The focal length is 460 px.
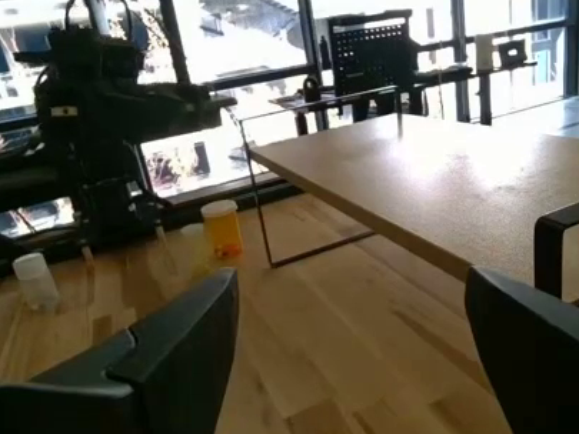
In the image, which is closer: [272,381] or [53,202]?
[272,381]

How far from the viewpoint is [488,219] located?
0.240 m

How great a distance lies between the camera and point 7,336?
0.520 metres

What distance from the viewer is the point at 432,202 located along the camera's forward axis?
276 mm

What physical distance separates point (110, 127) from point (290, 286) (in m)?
0.274

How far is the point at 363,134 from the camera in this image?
482 millimetres

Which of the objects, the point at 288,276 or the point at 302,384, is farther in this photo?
the point at 288,276

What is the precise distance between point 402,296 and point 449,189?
18.7 centimetres

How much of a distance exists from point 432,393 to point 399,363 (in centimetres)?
3.9

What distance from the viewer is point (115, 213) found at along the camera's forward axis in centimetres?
70.5

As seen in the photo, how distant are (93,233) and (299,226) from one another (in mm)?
308

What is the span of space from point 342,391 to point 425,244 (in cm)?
16.9

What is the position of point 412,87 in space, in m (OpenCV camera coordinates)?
(0.733, -0.769, 2.703)

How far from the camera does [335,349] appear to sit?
39.5 centimetres

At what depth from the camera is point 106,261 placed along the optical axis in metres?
0.670

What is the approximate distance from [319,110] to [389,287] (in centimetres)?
220.3

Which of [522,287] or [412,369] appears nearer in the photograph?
[522,287]

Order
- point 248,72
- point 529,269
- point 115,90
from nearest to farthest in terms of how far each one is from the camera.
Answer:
point 529,269 → point 115,90 → point 248,72

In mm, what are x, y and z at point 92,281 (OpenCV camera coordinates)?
(-254, 84, 616)

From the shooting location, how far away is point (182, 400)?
7.4 cm

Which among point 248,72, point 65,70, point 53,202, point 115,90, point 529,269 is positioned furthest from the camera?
point 248,72

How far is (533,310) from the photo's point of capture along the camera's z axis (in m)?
0.078

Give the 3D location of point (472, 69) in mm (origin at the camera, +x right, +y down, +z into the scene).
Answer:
(1165, -941, 2860)
